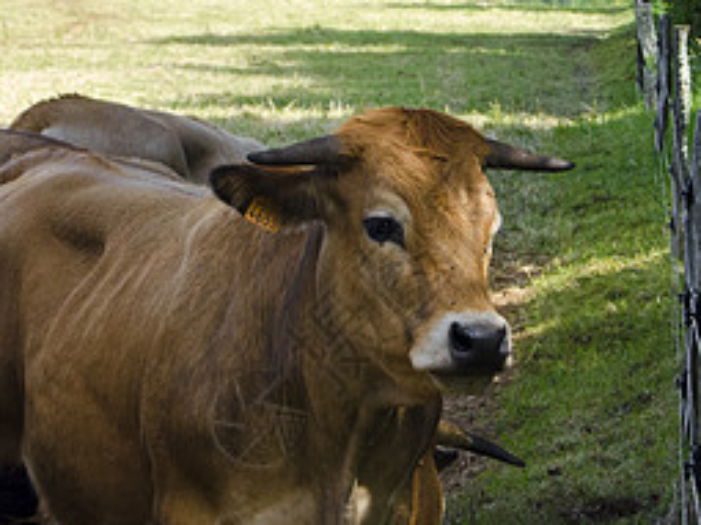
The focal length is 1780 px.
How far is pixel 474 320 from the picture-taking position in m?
4.26

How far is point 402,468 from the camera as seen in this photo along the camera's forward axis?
15.9 ft

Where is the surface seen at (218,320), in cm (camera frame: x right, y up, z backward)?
(-37, -16, -500)

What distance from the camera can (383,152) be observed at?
4633 millimetres

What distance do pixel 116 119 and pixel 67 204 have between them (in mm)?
2972

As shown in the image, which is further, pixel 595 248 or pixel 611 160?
pixel 611 160

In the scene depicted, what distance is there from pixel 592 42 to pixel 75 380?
38.1 metres

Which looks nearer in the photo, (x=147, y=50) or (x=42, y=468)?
(x=42, y=468)

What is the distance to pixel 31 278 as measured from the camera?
5750mm

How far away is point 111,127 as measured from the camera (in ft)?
28.6

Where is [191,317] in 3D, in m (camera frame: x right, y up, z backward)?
(-0.45, -0.16, -5.07)

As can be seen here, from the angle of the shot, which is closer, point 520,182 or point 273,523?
point 273,523

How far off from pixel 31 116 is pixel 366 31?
1543 inches

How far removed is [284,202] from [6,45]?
34.8 metres

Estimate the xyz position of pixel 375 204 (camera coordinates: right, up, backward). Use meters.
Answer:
(0.06, 0.15, -4.57)

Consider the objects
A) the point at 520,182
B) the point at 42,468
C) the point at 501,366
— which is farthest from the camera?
the point at 520,182

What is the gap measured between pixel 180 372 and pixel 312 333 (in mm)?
442

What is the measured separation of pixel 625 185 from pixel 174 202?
380 inches

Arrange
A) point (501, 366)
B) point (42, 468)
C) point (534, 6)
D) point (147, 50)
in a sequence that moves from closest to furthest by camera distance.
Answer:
1. point (501, 366)
2. point (42, 468)
3. point (147, 50)
4. point (534, 6)

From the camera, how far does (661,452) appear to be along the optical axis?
7.64 m

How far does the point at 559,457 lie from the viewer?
8040 millimetres

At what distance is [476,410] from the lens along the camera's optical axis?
9.25 meters

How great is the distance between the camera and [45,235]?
229 inches
